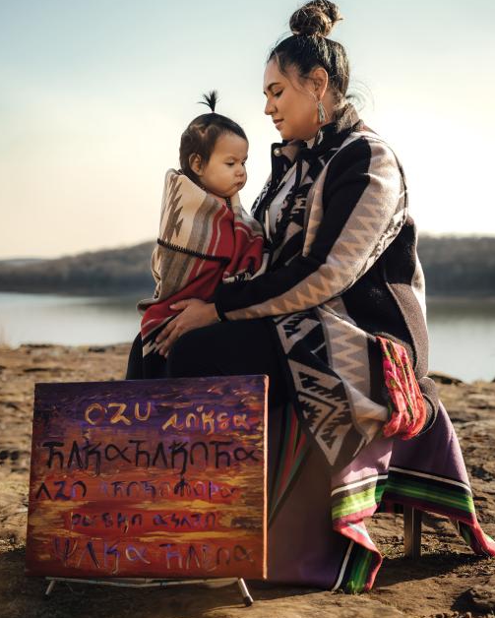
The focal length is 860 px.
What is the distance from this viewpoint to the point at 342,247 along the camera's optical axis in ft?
9.64

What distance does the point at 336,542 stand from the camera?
298 centimetres

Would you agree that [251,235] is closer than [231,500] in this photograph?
No

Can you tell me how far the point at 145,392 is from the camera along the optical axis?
8.85ft

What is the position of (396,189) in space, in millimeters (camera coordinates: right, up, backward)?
(530, 427, -3084)

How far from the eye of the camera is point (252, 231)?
10.9 feet

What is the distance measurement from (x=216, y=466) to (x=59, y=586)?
79 centimetres

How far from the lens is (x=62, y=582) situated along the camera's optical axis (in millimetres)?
2990

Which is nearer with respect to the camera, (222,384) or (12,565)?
(222,384)

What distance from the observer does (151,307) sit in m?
3.31

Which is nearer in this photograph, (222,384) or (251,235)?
(222,384)

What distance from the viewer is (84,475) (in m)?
2.71

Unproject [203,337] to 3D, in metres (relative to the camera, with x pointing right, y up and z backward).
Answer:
(-0.15, -0.10, -2.96)

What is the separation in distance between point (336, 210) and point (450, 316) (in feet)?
52.0

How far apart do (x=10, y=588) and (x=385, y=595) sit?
49.6 inches

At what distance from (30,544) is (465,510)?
1.60 m

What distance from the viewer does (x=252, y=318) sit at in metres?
3.01

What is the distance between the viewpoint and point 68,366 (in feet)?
29.3

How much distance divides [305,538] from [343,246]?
1011mm

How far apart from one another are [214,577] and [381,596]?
613 millimetres

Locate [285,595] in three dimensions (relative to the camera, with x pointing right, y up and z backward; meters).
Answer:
(0.13, -0.94, -2.83)
